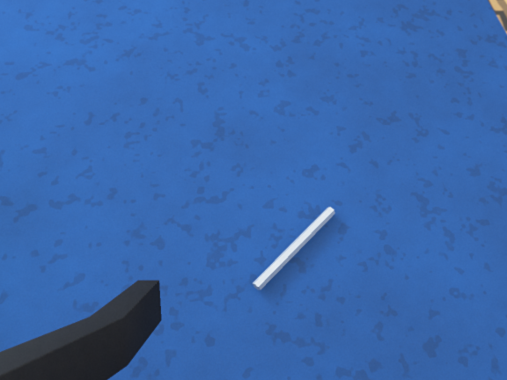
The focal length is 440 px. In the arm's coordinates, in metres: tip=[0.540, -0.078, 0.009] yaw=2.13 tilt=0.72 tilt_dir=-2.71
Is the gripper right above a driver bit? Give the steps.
Driver bit: at (292, 249)
Going straight down, the gripper lands at: (303, 366)
Offset right in the image ~ -0.006 m
Offset up in the image ~ 0.059 m
Image right, in the arm's axes = (cos(yaw), sin(yaw)) = (cos(2.13), sin(2.13)) = (-0.531, 0.848)
Image up, in the arm's axes = (-sin(yaw), cos(yaw)) = (-0.848, -0.531)
Move = offset right * image right + offset up * image up = -0.006 * (-0.531, 0.848) + 0.059 * (-0.848, -0.531) = (-0.047, -0.036) m
Target = tip + move = (0.540, -0.078) + (-0.047, -0.036) = (0.493, -0.114) m
Distance to move = sqrt((-0.047)**2 + (-0.036)**2) = 0.059 m
Lined up (within 0.02 m)? 0.059 >= 0.02, so no
